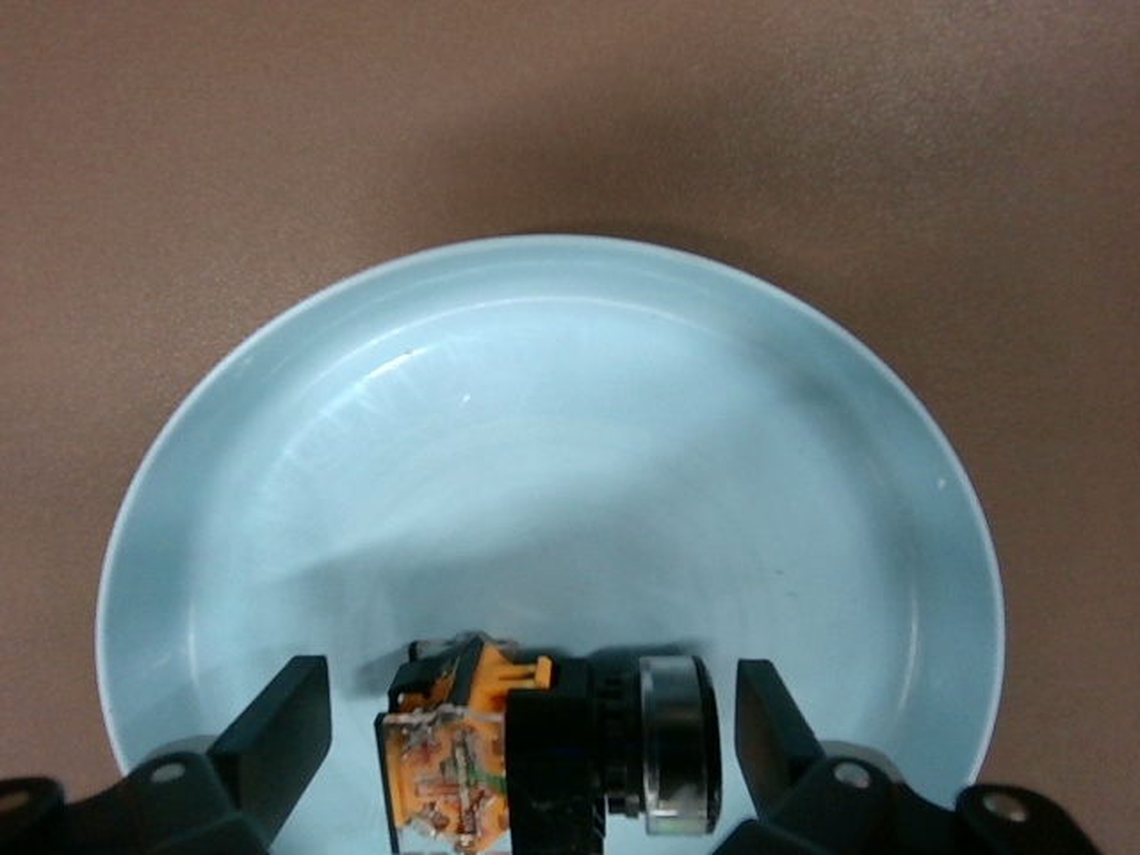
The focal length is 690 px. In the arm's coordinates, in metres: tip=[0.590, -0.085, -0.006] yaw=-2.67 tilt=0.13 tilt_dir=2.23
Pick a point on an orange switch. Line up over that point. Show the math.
Orange switch: pixel (542, 759)
Going straight down, the gripper lands at: (532, 696)
Offset right in the picture: about 0.003 m
Offset up in the picture: about 0.006 m (measured in the arm's xy plane; from this camera angle, the point appears below the landing spot)
Picture right, in the arm's axes = (cos(yaw), sin(yaw)) = (cos(-2.67), sin(-2.67)) = (-0.891, -0.454)
Picture up, in the arm's axes = (-sin(yaw), cos(yaw)) = (0.454, -0.891)
Move = offset right * picture right + offset up * picture up = 0.003 * (-0.891, -0.454) + 0.006 * (0.454, -0.891) = (0.000, -0.007) m
Target = tip + move = (0.590, -0.085) + (0.000, -0.007) = (0.590, -0.092) m
Length of the move = sqrt(0.000^2 + (-0.007)^2) = 0.007 m
Lined up before the move (within 0.02 m)? 0.007 < 0.02, so yes
